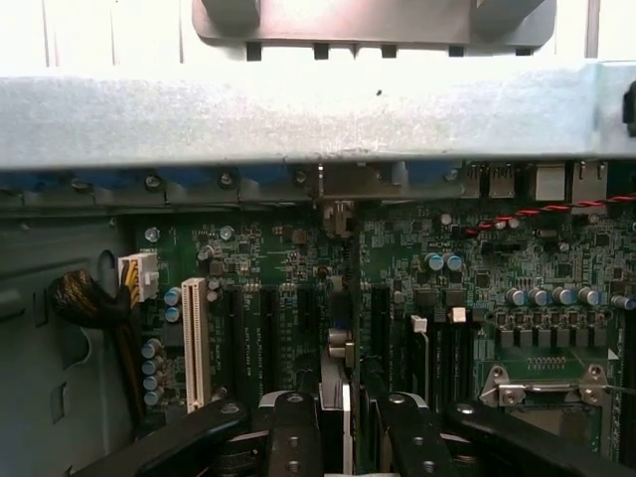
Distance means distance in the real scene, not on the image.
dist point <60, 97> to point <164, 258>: 16.2 cm
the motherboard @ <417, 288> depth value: 21.9 cm
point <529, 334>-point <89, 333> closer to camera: point <89, 333>
